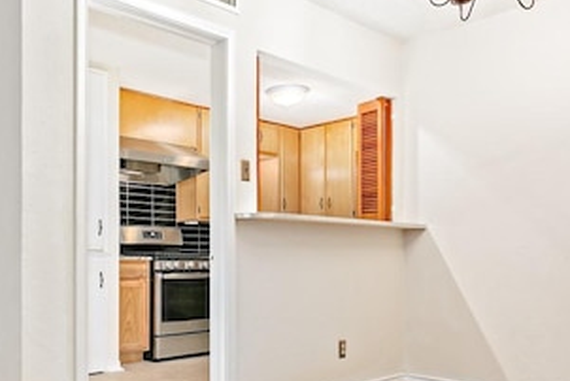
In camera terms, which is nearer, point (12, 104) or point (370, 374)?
point (12, 104)

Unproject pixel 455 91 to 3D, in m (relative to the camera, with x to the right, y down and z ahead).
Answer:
(1.15, -0.67, 4.46)

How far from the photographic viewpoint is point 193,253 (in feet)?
19.8

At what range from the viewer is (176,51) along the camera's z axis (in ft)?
14.6

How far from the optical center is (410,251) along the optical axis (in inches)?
180

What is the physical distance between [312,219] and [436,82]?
1610mm

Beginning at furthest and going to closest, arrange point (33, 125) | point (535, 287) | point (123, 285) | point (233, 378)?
1. point (123, 285)
2. point (535, 287)
3. point (233, 378)
4. point (33, 125)

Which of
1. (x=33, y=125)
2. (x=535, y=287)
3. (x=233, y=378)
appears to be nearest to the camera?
(x=33, y=125)

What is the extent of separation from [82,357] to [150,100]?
3498 millimetres

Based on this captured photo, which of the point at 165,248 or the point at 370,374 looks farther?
the point at 165,248

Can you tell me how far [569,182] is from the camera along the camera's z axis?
394 cm

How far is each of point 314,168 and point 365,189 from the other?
7.92 feet

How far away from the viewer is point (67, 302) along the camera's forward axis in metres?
2.42

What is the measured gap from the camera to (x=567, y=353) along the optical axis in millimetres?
3831

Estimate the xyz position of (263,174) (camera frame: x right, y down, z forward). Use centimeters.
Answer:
(-28, -17, 690)

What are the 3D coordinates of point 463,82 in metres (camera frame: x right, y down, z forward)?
(1.19, -0.72, 4.43)

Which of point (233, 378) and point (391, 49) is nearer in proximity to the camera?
point (233, 378)

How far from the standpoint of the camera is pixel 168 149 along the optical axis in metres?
5.49

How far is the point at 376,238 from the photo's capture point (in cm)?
430

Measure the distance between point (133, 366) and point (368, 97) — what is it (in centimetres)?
288

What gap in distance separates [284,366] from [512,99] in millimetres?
2300

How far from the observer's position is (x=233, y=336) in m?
3.14

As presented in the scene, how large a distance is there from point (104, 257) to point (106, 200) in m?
0.45
